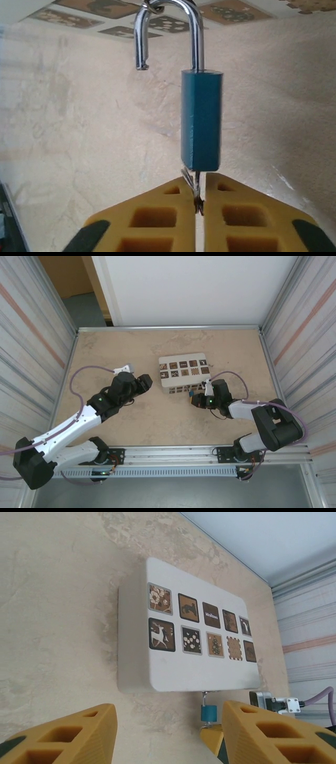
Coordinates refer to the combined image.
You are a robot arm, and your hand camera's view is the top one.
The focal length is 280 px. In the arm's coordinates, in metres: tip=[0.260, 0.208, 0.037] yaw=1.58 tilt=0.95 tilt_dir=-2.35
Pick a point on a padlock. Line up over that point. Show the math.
Padlock: at (201, 119)
Going straight down, the gripper lands at: (249, 178)
Error right in the image ≈ 0.019 m (measured parallel to the ground, though from here the point appears left of the landing spot)
Error up in the image ≈ 0.022 m
Image right, in the arm's axes = (cos(yaw), sin(yaw)) = (cos(1.58), sin(1.58)) = (-0.009, 1.000)
Image up, in the arm's axes = (-sin(yaw), cos(yaw)) = (-1.000, -0.009)
Move = error right × image right + error up × image up = 0.019 × (-0.009, 1.000) + 0.022 × (-1.000, -0.009) = (-0.022, 0.019) m
New position = tip + move = (0.260, 0.208) + (-0.022, 0.019) = (0.238, 0.227) m
Distance to move = √((-0.022)² + 0.019²) = 0.029 m
Lined up before moving (within 0.02 m)? 0.029 ≥ 0.02, so no
